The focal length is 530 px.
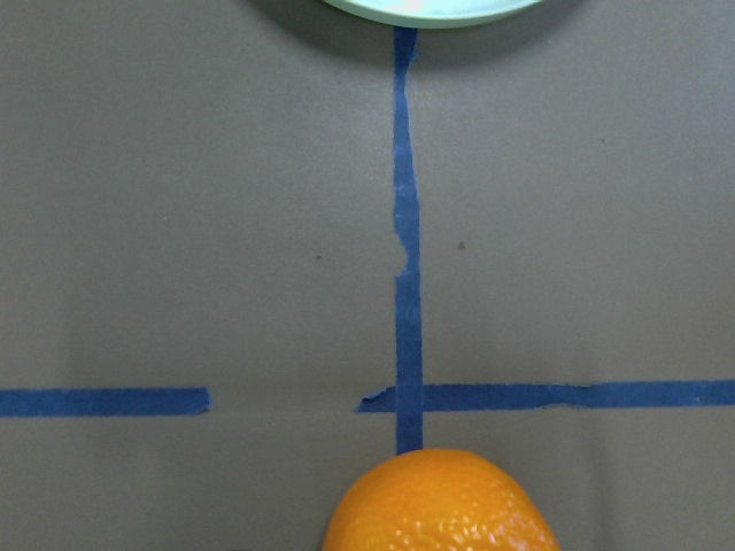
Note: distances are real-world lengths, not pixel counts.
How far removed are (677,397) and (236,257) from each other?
6.96 inches

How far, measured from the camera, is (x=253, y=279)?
198 mm

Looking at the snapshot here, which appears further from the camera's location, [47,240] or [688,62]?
[688,62]

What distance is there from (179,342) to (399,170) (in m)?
0.105

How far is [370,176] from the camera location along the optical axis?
0.206 metres

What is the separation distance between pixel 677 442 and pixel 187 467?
0.597 ft

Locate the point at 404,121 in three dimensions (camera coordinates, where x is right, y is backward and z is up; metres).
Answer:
(0.014, -0.210, 0.060)

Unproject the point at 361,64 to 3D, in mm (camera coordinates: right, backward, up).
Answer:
(-3, -212, 83)

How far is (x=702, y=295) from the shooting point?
0.210m

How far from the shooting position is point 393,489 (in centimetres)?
15.2

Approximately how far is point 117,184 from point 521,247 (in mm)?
156

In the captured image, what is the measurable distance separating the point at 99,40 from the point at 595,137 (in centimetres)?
20.0

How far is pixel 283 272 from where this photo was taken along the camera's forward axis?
19.9 centimetres

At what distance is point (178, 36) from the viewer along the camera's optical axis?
208mm

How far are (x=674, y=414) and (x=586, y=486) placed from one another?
0.146 feet

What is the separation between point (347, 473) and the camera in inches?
7.53

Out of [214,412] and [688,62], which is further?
[688,62]

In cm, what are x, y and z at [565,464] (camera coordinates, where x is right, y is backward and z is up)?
(7.3, -19.8, -7.1)

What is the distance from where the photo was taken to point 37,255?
19.3 cm

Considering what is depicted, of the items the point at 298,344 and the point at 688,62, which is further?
the point at 688,62

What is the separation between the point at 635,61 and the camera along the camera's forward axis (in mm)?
221
